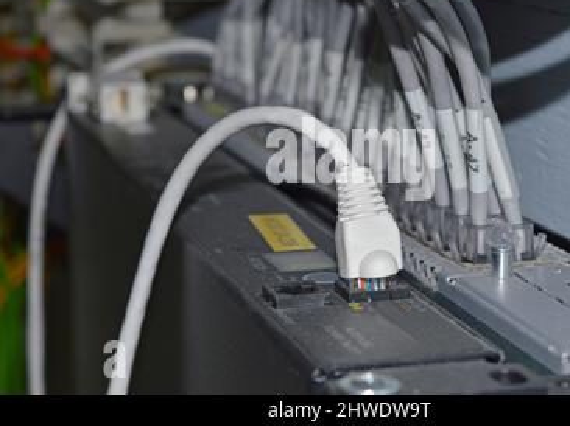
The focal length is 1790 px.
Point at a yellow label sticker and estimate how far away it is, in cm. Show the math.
Pixel: (281, 232)
Opposite edges: (248, 216), (313, 249)
Apparent size = √((313 - 248)² + (249 - 216)²) = 73 px
True size ≈ 1.9 cm
Distance from the camera = focal length · true size / apparent size = 1790 · 1.9 / 73 = 46.6 cm
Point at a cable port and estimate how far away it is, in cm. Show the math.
Pixel: (371, 289)
Opposite edges: (337, 289), (408, 289)
Apparent size = 408 - 337 = 71 px
True size ≈ 1.6 cm
Distance from the camera = focal length · true size / apparent size = 1790 · 1.6 / 71 = 40.3 cm
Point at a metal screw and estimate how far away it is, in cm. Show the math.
Pixel: (368, 384)
Opposite edges: (337, 383), (399, 384)
Apparent size = √((399 - 337)² + (384 - 383)²) = 62 px
True size ≈ 1.3 cm
Distance from the camera = focal length · true size / apparent size = 1790 · 1.3 / 62 = 37.5 cm
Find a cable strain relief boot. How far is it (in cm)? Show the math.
Pixel: (365, 227)
Opposite edges: (352, 167), (374, 277)
Apparent size = √((374 - 352)² + (277 - 167)²) = 112 px
True size ≈ 2.6 cm
Distance from the camera = focal length · true size / apparent size = 1790 · 2.6 / 112 = 41.6 cm
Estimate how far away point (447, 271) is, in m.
0.420
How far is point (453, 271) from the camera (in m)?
0.420
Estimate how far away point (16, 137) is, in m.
0.698
